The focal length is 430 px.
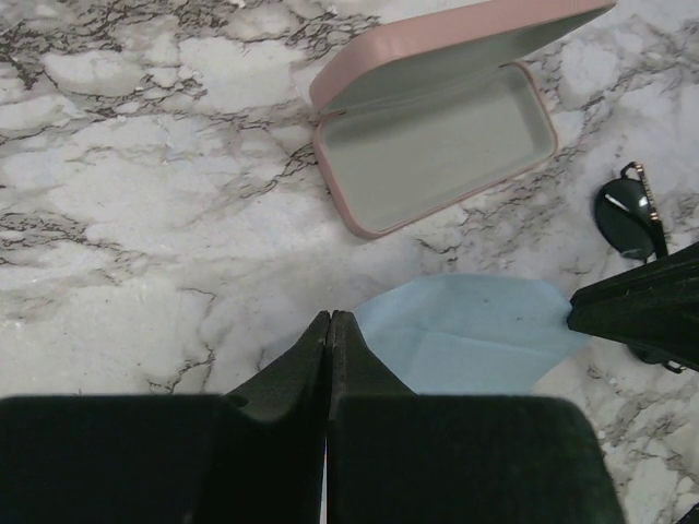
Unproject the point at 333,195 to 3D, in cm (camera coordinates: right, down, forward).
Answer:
(-1.1, -3.8, 22.9)

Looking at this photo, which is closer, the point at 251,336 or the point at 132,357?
the point at 132,357

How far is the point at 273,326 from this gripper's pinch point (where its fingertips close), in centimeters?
7.2

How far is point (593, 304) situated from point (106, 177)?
217mm

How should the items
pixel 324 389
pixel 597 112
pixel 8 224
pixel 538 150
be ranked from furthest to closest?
pixel 597 112 > pixel 538 150 > pixel 8 224 > pixel 324 389

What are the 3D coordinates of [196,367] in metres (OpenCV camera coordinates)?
(-0.073, 0.046, 0.197)

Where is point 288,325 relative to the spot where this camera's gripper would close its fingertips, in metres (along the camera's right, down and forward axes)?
(-0.025, 0.011, 0.067)

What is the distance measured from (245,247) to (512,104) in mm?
207

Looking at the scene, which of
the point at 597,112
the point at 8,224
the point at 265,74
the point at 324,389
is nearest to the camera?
the point at 324,389

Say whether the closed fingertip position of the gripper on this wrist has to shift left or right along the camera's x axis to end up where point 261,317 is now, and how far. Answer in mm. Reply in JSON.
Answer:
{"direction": "left", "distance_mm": 38}

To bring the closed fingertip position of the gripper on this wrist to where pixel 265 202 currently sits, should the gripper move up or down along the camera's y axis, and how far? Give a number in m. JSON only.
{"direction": "up", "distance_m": 0.052}

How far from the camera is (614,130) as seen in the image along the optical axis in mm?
328

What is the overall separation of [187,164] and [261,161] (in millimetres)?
36

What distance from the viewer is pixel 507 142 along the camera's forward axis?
0.927 feet

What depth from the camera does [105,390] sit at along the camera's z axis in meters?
0.183

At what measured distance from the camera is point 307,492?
0.212 feet

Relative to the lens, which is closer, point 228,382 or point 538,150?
point 228,382

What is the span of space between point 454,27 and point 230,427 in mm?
182

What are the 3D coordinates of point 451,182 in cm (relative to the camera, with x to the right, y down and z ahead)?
(6.0, -5.2, 26.0)

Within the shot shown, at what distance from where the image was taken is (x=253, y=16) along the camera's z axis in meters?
0.230

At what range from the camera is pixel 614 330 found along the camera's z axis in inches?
6.65

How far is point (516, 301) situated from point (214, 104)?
173mm

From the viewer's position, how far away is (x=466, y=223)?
0.264 m

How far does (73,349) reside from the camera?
0.181m

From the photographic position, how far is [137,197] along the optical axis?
19.7 cm

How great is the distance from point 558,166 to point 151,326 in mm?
277

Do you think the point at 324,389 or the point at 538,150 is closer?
the point at 324,389
